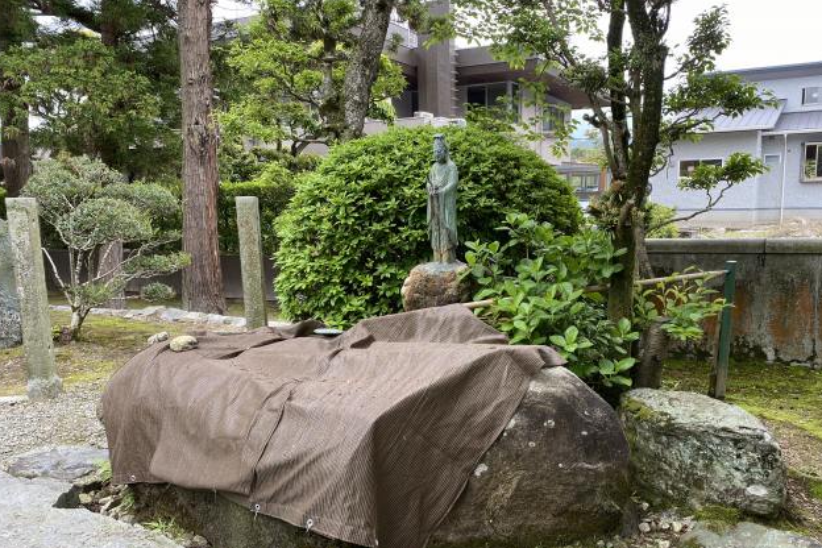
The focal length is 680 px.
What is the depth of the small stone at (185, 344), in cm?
428.5
